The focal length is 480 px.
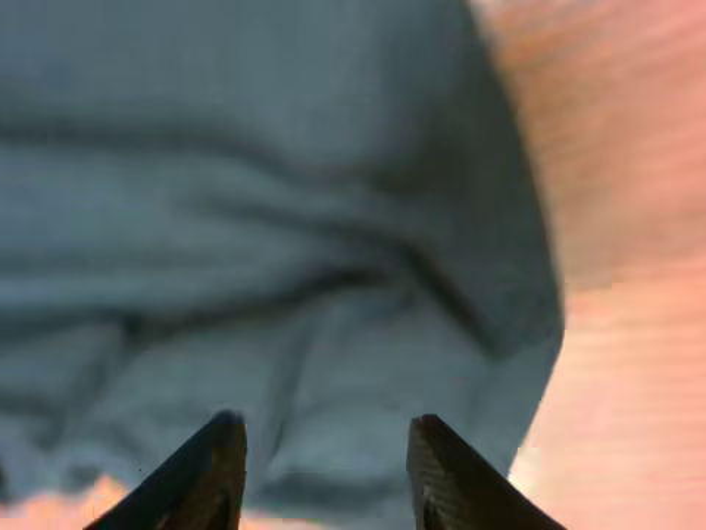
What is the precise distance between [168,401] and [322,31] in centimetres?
18.9

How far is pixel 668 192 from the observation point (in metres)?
0.15

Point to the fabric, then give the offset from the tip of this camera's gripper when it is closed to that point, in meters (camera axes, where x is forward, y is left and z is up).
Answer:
[199, 221], offset (0.092, 0.056, 0.052)

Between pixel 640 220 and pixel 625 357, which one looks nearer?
pixel 640 220

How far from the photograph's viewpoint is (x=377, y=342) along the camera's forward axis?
19.9 cm

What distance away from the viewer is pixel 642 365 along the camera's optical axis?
0.18 m

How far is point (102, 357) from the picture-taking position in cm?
23.4

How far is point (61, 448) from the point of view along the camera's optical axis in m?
0.28

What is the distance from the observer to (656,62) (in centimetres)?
13.5

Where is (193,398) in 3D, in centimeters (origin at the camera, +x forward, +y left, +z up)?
(23.4, 8.0, -6.7)

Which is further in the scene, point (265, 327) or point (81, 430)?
point (81, 430)

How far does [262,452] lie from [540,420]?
0.14 meters

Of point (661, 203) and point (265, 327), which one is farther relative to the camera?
point (265, 327)

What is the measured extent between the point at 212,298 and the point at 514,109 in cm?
13.8

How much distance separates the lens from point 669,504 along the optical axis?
0.21 metres

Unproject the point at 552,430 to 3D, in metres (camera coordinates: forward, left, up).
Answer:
(0.203, -0.083, -0.069)

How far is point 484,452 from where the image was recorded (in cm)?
21.6

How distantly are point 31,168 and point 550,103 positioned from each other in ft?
0.65
